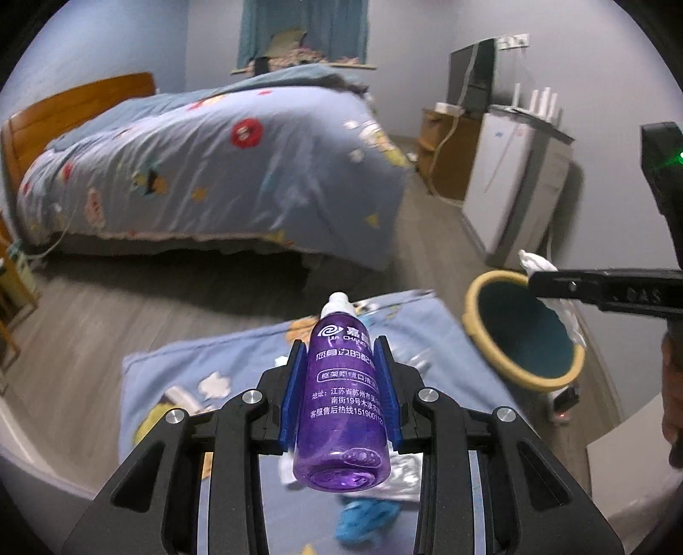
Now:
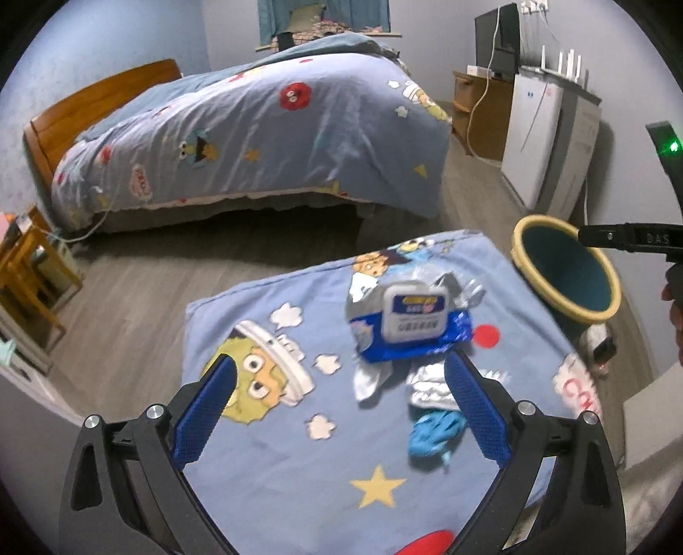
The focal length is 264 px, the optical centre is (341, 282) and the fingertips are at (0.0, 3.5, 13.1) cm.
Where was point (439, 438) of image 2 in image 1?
[369, 526]
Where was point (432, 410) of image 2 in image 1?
[361, 499]
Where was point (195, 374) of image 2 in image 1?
[129, 436]
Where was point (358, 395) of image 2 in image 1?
[285, 478]
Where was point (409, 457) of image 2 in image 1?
[338, 542]
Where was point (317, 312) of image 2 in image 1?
[245, 384]
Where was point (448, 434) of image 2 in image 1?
[378, 524]
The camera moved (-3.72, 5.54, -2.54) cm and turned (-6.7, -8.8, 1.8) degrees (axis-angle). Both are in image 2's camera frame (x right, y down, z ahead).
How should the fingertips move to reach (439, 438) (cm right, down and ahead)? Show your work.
Same point in image 1: (369, 526)
Lens distortion: too large to triangulate
Depth ≈ 20.4 cm
Right of the camera ≈ 9.3 cm
Down from the camera ≈ 14.7 cm
Offset = (right, down, depth) - fingertips = (9.3, 14.7, 20.4) - (0.0, 3.5, 13.1) = (9.3, 11.2, 7.3) cm
Between the fingers? no
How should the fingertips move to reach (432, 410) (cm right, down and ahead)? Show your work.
Same point in image 1: (361, 499)
Lens distortion: too large to triangulate
Depth ≈ 24.2 cm
Right of the camera ≈ 9.6 cm
Down from the camera ≈ 13.6 cm
Offset = (right, down, depth) - fingertips = (9.6, 13.6, 24.2) - (0.0, 3.5, 13.1) = (9.6, 10.1, 11.1) cm
Between the fingers? no
